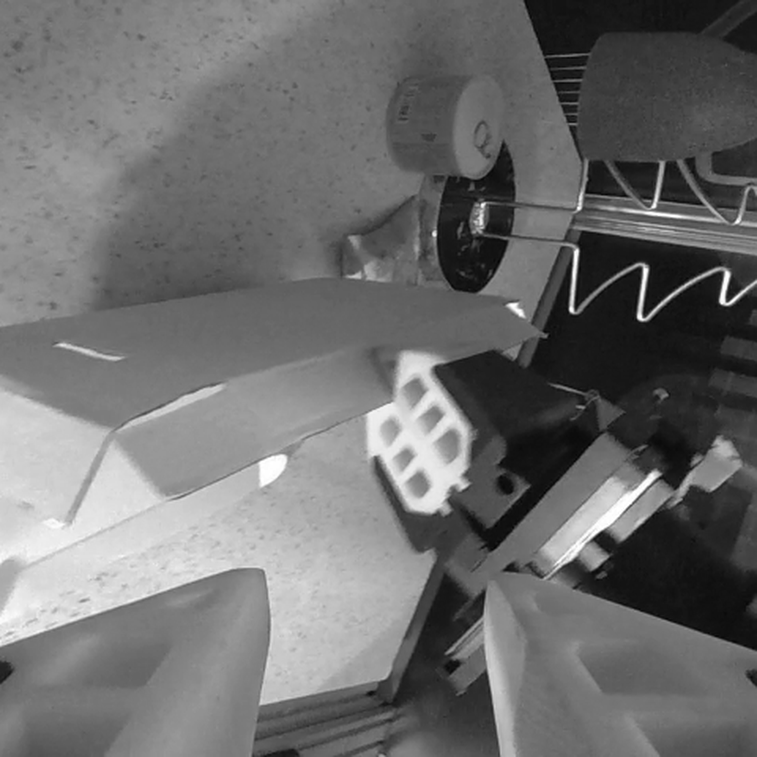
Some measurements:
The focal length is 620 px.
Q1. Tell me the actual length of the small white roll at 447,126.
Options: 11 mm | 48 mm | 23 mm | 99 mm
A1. 99 mm

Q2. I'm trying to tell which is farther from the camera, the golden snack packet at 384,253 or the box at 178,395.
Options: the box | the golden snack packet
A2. the golden snack packet

